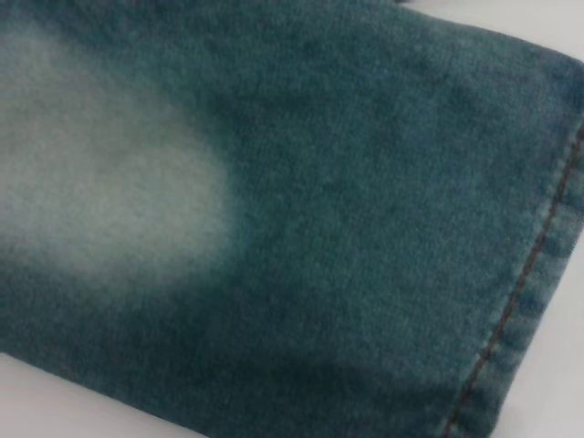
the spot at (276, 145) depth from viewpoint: 224 mm
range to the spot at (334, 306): 210 mm
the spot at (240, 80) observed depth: 228 mm
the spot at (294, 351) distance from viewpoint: 209 mm
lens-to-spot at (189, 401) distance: 213 mm
